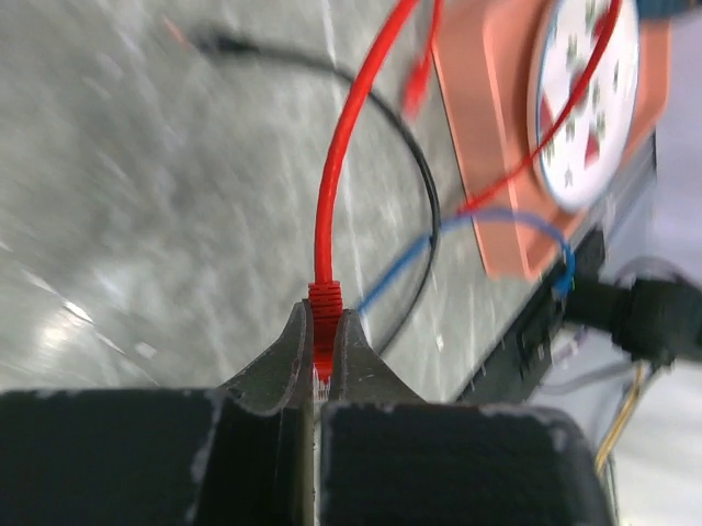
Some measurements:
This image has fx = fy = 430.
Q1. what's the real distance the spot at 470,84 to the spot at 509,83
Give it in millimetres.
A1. about 60mm

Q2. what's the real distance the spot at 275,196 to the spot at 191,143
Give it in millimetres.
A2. about 54mm

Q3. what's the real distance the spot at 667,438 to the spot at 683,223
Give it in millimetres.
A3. about 746mm

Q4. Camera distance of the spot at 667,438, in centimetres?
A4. about 110.4cm

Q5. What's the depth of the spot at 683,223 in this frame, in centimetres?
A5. about 66.2cm

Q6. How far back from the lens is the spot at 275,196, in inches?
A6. about 9.5in

